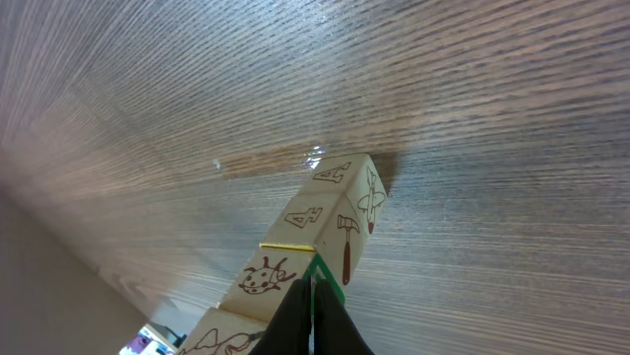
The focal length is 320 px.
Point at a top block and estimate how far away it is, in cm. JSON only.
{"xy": [345, 174], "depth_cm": 14.7}
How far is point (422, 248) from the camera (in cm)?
18.0
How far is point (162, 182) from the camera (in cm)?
27.5
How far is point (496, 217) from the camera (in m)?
0.145
